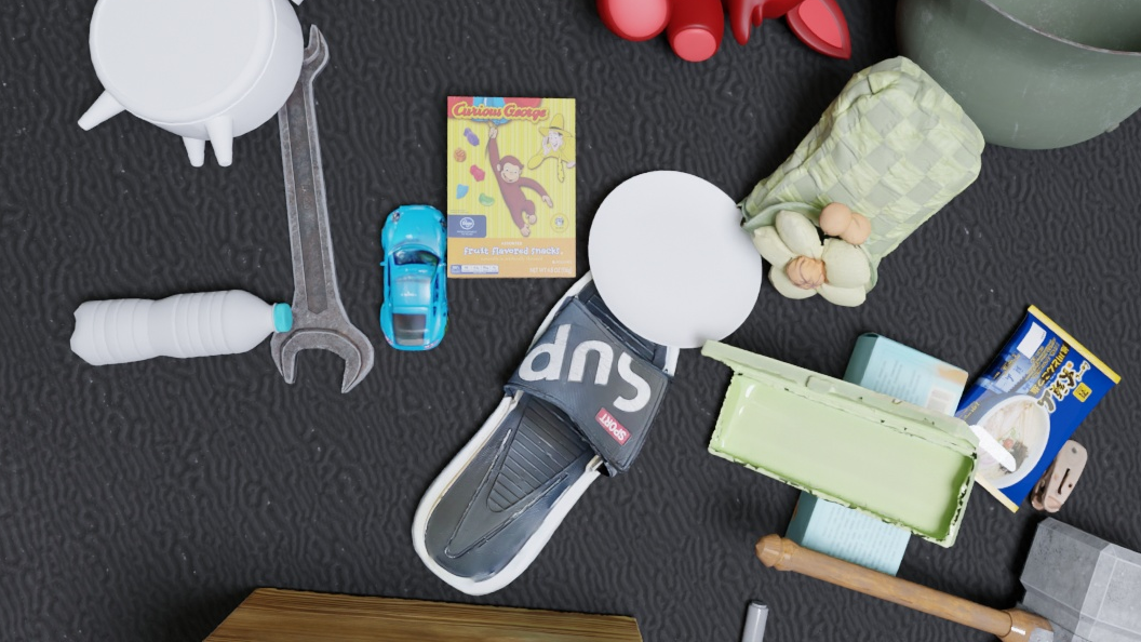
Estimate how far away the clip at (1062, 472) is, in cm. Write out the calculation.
Opposite edges: (1082, 445), (1037, 510)
True size across the line of sight ≈ 6.2 cm
Size in pixels = √((1082 - 1037)² + (510 - 445)²) = 79 px
Focal length ≈ 990 px
Depth = focal length × true size / size in pixels = 990 × 6.2 / 79 = 77.7 cm
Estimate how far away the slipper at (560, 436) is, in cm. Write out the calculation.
Opposite edges: (630, 329), (454, 587)
True size across the line of sight ≈ 22.1 cm
Size in pixels = √((630 - 454)² + (587 - 329)²) = 312 px
Depth = focal length × true size / size in pixels = 990 × 22.1 / 312 = 70.1 cm
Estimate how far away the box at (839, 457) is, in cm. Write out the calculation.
Opposite edges: (700, 352), (976, 450)
True size across the line of sight ≈ 19.8 cm
Size in pixels = √((976 - 700)² + (450 - 352)²) = 293 px
Depth = focal length × true size / size in pixels = 990 × 19.8 / 293 = 66.9 cm
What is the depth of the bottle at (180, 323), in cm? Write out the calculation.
Opposite edges: (71, 334), (291, 317)
True size across the line of sight ≈ 15.1 cm
Size in pixels = √((291 - 71)² + (334 - 317)²) = 221 px
Depth = focal length × true size / size in pixels = 990 × 15.1 / 221 = 67.6 cm
